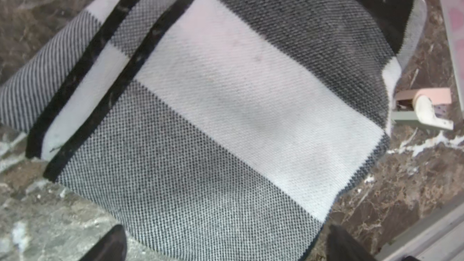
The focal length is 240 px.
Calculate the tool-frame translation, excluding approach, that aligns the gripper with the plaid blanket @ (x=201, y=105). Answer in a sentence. To line the gripper up with the plaid blanket @ (x=201, y=105) in its own frame, it should move 16 mm left and 21 mm up.
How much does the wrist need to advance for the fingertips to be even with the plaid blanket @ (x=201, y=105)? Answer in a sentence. The fingertips would come level with the plaid blanket @ (x=201, y=105) after a forward move of 70 mm.
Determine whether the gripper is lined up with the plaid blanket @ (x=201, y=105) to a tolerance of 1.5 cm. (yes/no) No.
